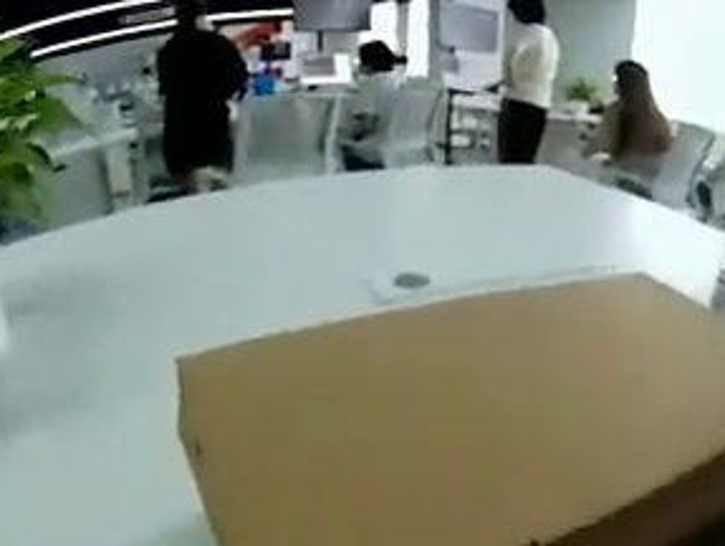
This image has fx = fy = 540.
Camera-to-point at (258, 41) range (centimeters)?
Answer:
roughly 573 cm
Give me the range from the camera to the point at (630, 147). (Unit: centimeters)
Answer:
roughly 236 cm
From the camera, how far is the point at (155, 6) (centimeters)?
Answer:
roughly 544 cm
distance the point at (509, 377) and the point at (155, 6)
(Unit: centimeters)
Answer:
roughly 667 cm
